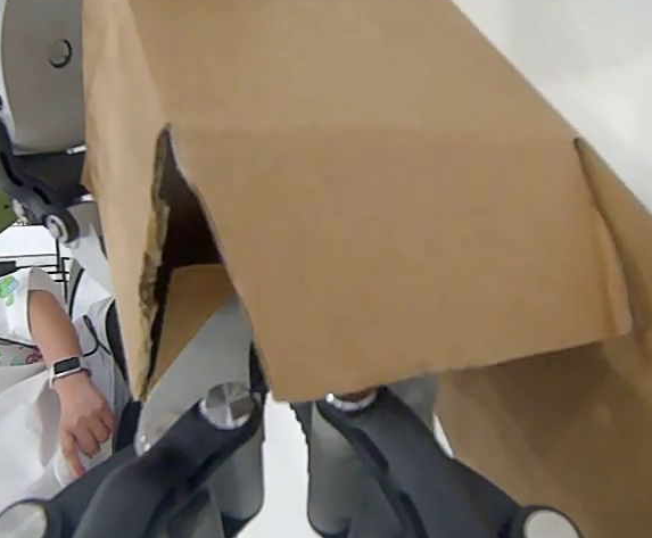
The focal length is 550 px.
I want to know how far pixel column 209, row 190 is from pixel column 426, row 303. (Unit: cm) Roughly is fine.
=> approximately 4 cm
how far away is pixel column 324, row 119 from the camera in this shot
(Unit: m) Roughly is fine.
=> approximately 0.09 m
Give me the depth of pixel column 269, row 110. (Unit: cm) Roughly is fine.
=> approximately 9 cm
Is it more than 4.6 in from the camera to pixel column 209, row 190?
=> nope
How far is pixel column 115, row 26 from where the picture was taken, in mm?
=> approximately 97 mm
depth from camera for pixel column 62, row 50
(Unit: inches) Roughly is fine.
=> approximately 6 in
